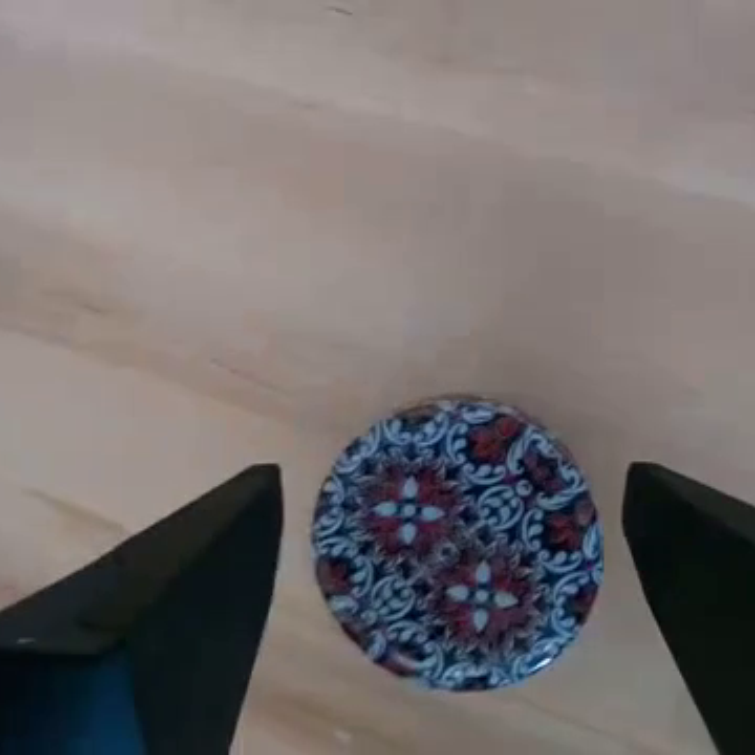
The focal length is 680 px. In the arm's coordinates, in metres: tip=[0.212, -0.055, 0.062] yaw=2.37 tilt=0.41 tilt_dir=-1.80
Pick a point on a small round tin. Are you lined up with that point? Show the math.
Small round tin: pixel (454, 540)
Where the gripper would land: (486, 467)
Error right in the picture ≈ -0.007 m
Error up in the picture ≈ -0.016 m
Picture right, in the arm's axes = (cos(yaw), sin(yaw)) = (cos(2.37), sin(2.37)) = (-0.717, 0.697)
Picture up, in the arm's axes = (-sin(yaw), cos(yaw)) = (-0.697, -0.717)
Move = error right × picture right + error up × picture up = -0.007 × (-0.717, 0.697) + (-0.016) × (-0.697, -0.717) = (0.016, 0.007) m
New position = tip + move = (0.212, -0.055) + (0.016, 0.007) = (0.228, -0.048) m
Length of the move = √(0.016² + 0.007²) = 0.017 m
Lined up (within 0.02 m)? 0.017 < 0.02, so yes
